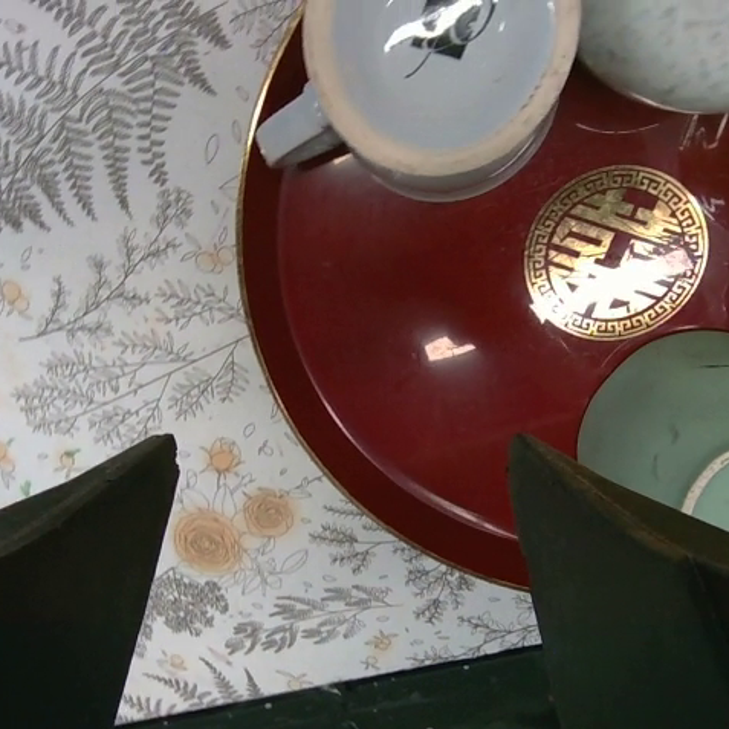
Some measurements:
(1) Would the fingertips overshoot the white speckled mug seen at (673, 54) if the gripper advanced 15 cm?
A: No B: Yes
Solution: B
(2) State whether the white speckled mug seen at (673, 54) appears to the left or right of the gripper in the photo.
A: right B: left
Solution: A
